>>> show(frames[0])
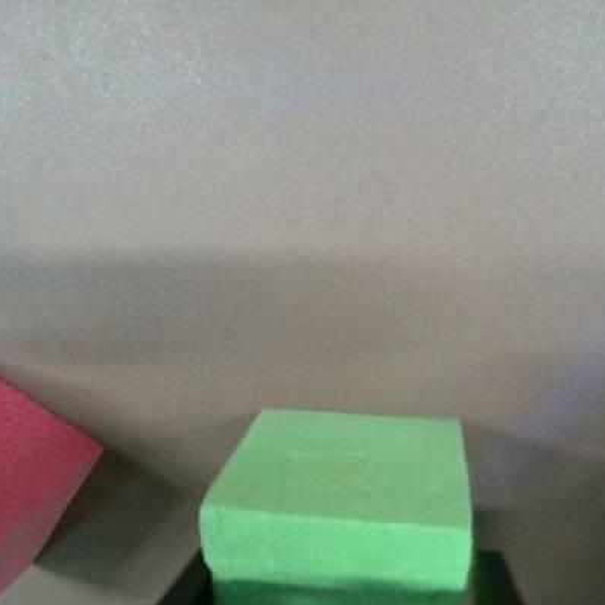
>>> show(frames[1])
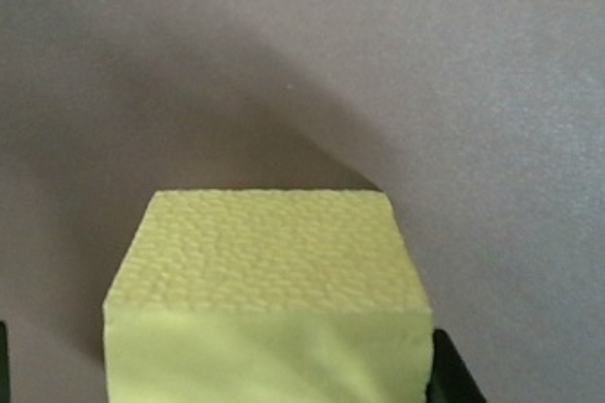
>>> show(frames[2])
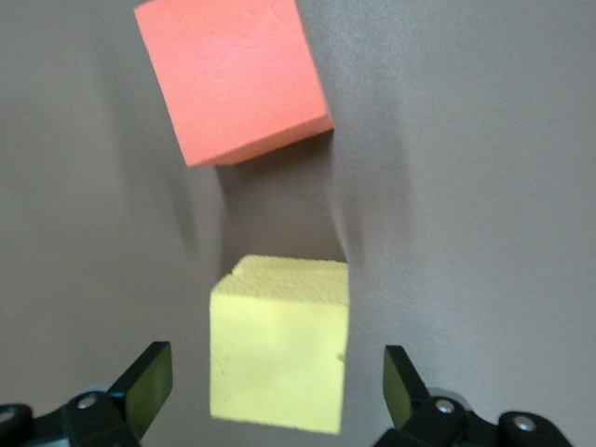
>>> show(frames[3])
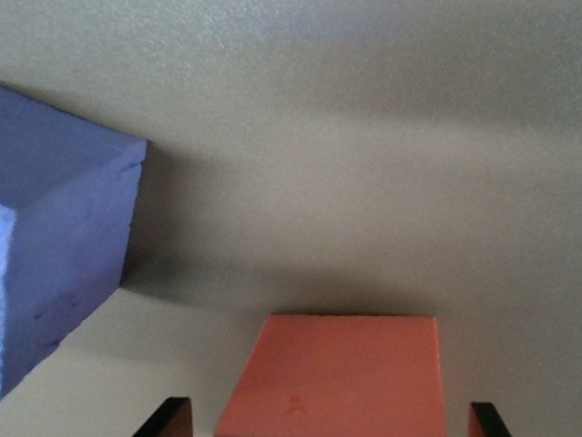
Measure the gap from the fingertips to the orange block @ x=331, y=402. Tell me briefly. About 3.3 centimeters from the orange block @ x=331, y=402.
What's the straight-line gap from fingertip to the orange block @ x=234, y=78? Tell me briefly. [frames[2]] Around 12.2 centimeters to the orange block @ x=234, y=78.
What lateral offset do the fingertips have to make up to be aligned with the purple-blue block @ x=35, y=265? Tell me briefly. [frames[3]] Best guess: 6.7 centimeters to the left.
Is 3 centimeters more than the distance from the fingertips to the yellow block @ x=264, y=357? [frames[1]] nope
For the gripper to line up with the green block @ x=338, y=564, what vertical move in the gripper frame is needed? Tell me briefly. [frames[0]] The green block @ x=338, y=564 is 2.3 centimeters up.
